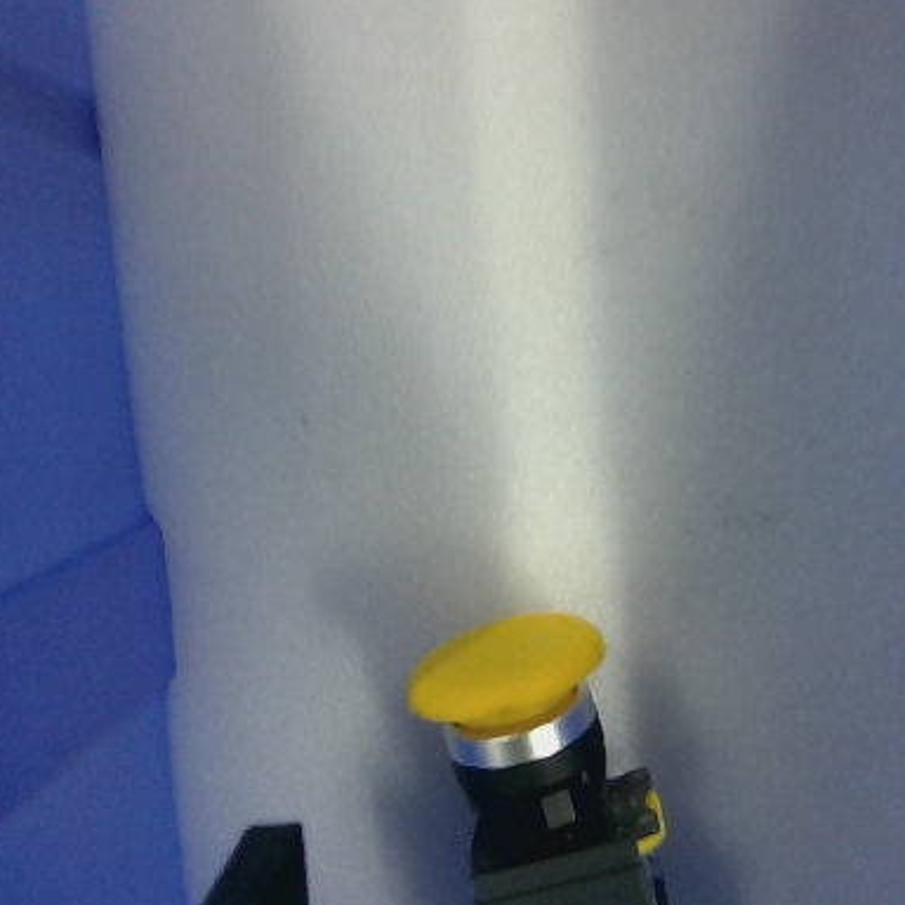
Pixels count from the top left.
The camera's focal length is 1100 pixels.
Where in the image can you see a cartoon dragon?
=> No cartoon dragon in view, so I can't say.
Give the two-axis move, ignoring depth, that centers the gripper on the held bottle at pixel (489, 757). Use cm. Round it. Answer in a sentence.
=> No held bottle in view, so I can't say.
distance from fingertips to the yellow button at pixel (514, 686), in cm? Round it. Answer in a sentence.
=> The Euclidean distance from the gripper fingertips to the yellow button at pixel (514, 686) is 5 cm.
